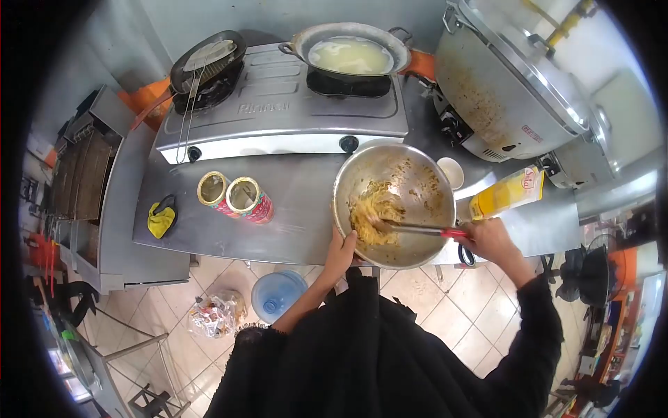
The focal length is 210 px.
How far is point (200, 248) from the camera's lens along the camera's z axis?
1.554 ft

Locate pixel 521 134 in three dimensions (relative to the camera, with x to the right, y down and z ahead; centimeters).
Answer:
(40.0, -18.7, 33.4)

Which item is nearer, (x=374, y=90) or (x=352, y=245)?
(x=352, y=245)

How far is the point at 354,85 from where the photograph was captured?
452 mm

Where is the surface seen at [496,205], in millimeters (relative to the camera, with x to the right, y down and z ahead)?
(409, -32, 471)

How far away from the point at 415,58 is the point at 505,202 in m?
0.629

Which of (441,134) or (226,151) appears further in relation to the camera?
(441,134)

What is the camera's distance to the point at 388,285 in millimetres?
1319

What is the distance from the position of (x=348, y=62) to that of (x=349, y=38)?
0.114m

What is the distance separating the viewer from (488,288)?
4.347 feet

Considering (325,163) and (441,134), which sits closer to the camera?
(325,163)

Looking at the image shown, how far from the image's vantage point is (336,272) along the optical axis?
367 millimetres

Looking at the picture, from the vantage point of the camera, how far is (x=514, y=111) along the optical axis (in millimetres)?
294

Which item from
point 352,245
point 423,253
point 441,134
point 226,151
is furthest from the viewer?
point 441,134

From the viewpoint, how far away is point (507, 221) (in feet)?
2.010

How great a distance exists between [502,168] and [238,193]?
0.817 meters

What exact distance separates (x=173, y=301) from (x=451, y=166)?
179.0 cm

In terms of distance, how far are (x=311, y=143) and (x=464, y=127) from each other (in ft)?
1.348

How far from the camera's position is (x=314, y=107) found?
44.8 centimetres

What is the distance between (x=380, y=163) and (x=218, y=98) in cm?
46.5

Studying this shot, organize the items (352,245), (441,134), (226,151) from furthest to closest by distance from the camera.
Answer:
(441,134) → (226,151) → (352,245)

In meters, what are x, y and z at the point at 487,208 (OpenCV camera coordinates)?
(0.393, -0.025, 0.497)

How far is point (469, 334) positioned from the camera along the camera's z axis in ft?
3.908
